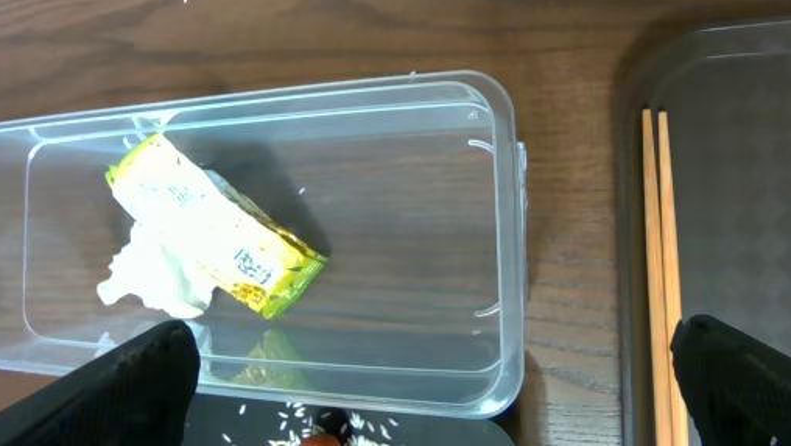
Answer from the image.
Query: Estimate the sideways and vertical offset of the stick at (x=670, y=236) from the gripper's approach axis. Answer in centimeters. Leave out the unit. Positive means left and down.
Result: (-11.9, 7.2)
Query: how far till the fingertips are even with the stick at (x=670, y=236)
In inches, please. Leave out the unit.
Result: 5.6
